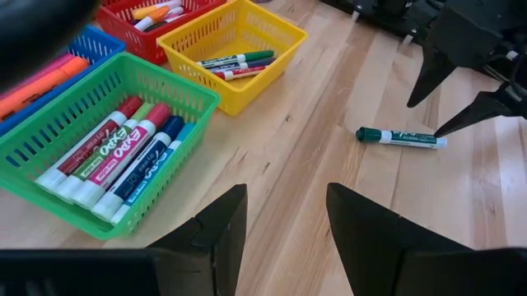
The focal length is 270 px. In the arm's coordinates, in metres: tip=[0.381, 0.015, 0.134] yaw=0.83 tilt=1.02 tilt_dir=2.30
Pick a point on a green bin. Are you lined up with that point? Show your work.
Green bin: pixel (100, 123)
Going straight down, the gripper lands at: (250, 277)
Offset right in the picture ~ -0.152 m
Offset up in the picture ~ 0.124 m
Picture right, in the arm's axes = (cos(yaw), sin(yaw)) = (cos(0.83), sin(0.83)) = (0.675, 0.738)
Picture up, in the arm's axes = (-sin(yaw), cos(yaw)) = (-0.738, 0.675)
Move = offset right * picture right + offset up * picture up = -0.152 * (0.675, 0.738) + 0.124 * (-0.738, 0.675) = (-0.194, -0.028) m
Target = tip + move = (0.381, 0.015) + (-0.194, -0.028) = (0.187, -0.013) m
Length of the move = sqrt((-0.194)**2 + (-0.028)**2) = 0.196 m
Lined up (within 0.02 m)? 0.196 >= 0.02, so no
